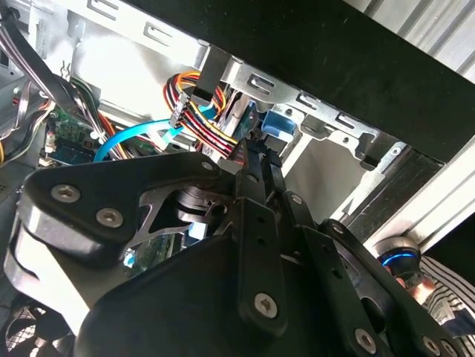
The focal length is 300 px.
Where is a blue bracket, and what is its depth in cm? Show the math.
Position in the image: (276, 123)
Edge pixels: (263, 119), (294, 132)
Size in the image = √((294 − 263)² + (132 − 119)²) = 34 px
True size ≈ 1.7 cm
Depth = focal length × true size ÷ size in the image = 300 × 1.7 ÷ 34 = 15.0 cm
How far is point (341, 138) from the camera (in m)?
0.157
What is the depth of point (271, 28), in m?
0.112
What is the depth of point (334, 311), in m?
0.071
